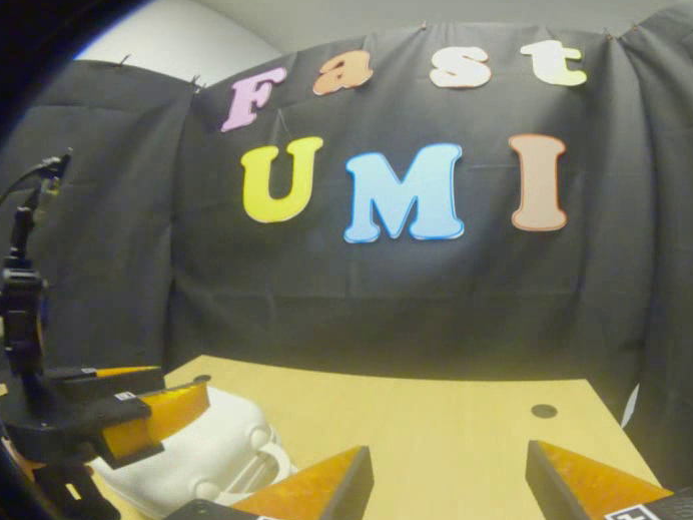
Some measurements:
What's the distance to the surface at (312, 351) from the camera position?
899 millimeters
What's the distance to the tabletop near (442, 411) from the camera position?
552 millimeters
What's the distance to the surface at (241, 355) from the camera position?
985 millimeters
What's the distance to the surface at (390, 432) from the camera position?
500 millimeters
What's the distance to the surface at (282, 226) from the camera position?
934 millimeters
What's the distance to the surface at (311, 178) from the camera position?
907 millimeters
